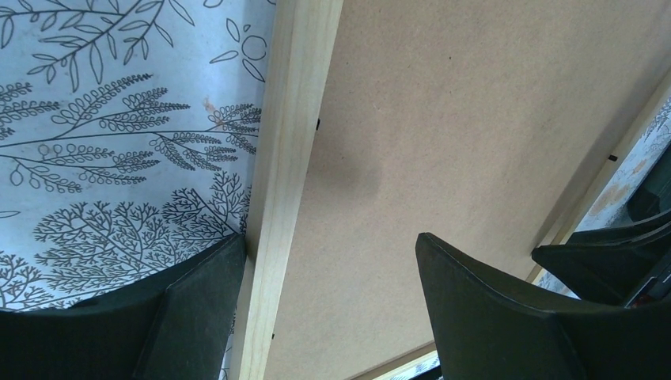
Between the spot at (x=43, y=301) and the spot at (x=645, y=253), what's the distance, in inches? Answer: roughly 14.2 in
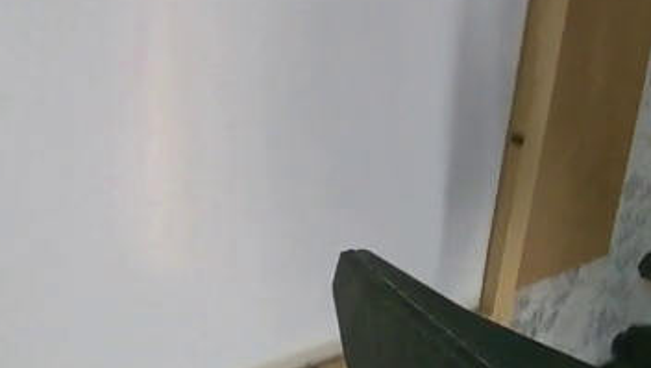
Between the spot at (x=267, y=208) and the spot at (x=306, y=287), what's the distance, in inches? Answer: roughly 2.0 in
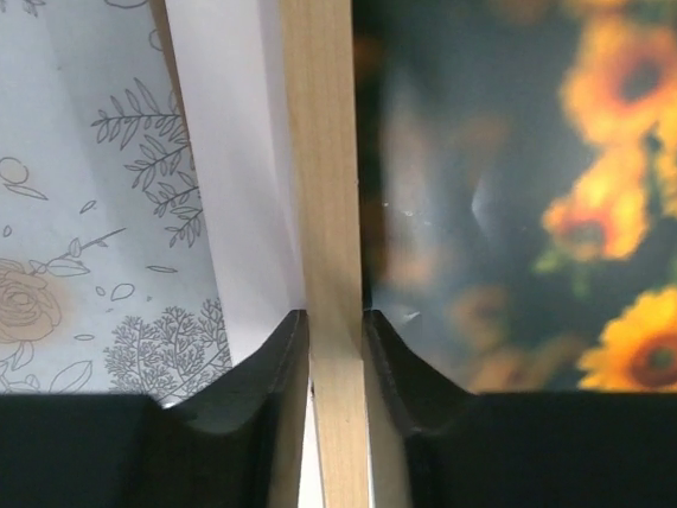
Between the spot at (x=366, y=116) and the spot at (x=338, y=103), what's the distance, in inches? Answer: roughly 0.6 in
